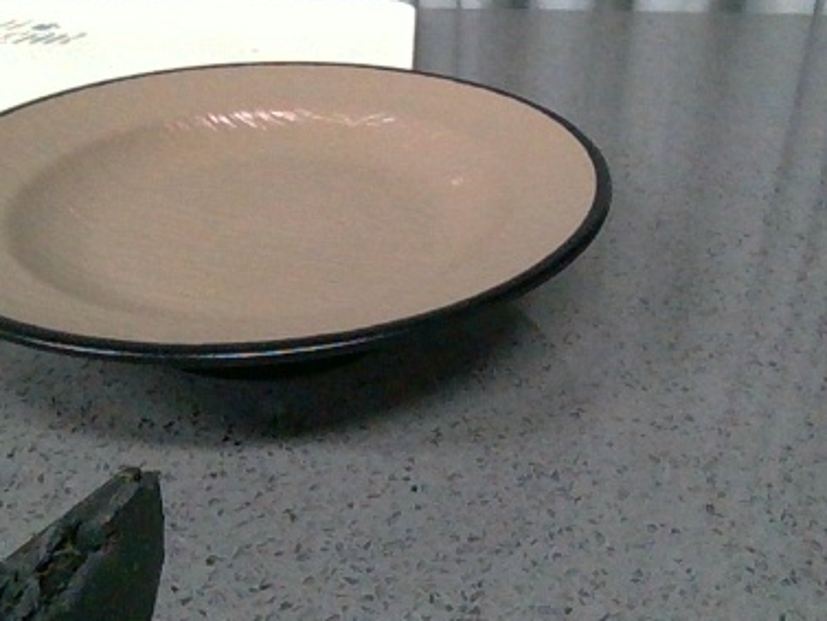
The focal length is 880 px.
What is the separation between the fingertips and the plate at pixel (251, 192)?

25.0 cm

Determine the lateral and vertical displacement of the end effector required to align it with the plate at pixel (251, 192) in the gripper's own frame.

left by 7.5 cm and down by 6.0 cm

